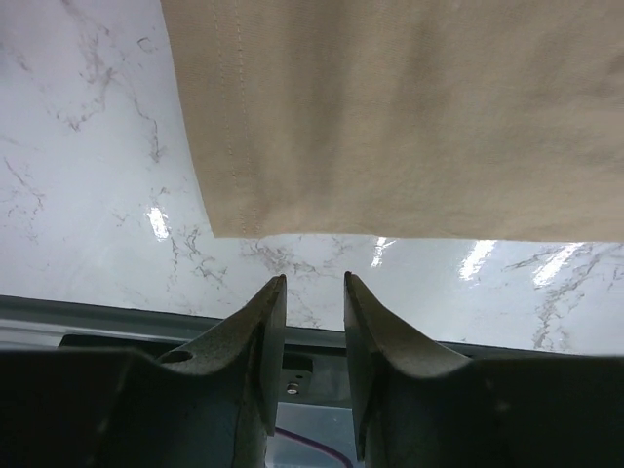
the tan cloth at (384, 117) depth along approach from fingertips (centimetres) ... 3.9
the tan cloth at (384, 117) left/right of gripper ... right
